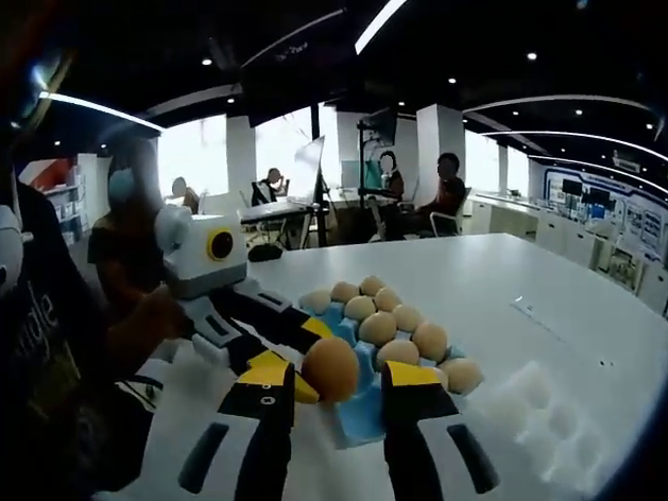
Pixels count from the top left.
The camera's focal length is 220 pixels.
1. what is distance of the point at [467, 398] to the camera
Roughly 5.6 in
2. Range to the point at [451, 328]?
Roughly 11.4 in
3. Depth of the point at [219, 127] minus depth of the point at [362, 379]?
Roughly 144.0 in
